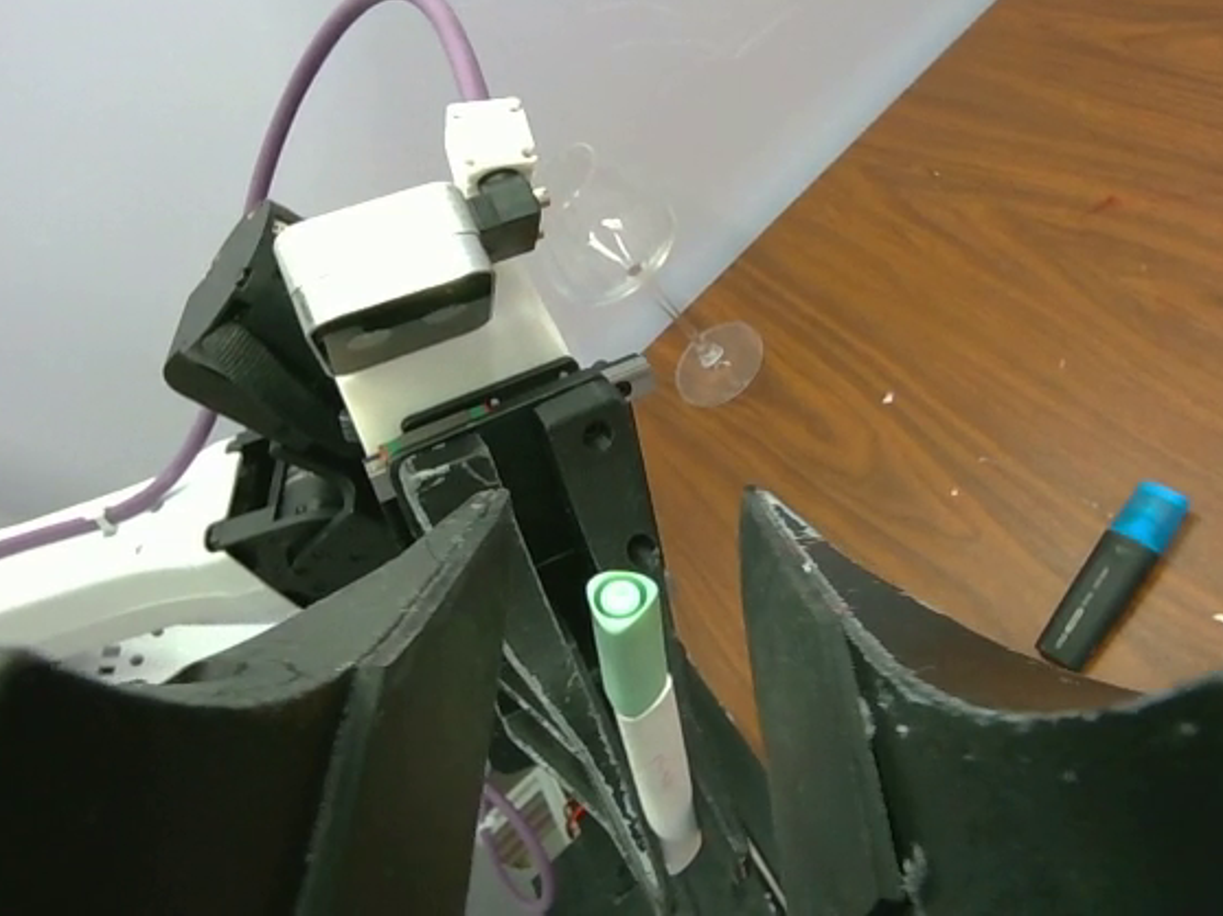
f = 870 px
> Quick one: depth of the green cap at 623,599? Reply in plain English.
Estimated at 145mm.
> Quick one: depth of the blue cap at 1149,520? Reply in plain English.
Estimated at 432mm.
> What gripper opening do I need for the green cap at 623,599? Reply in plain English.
Somewhere near 12mm.
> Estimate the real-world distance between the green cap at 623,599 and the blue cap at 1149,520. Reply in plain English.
Roughly 391mm in a straight line.
